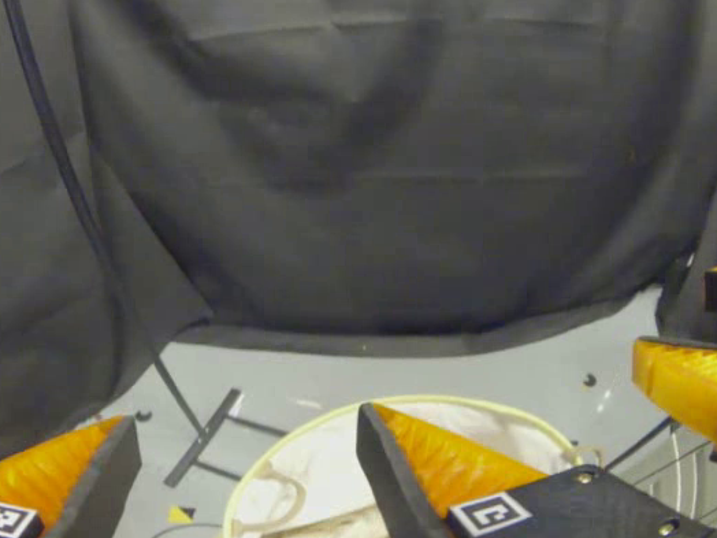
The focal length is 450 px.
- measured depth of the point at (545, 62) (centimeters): 75.9
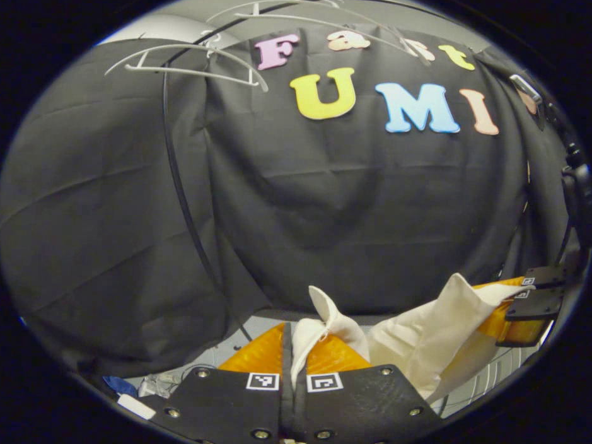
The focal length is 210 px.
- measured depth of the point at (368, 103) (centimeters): 68.0
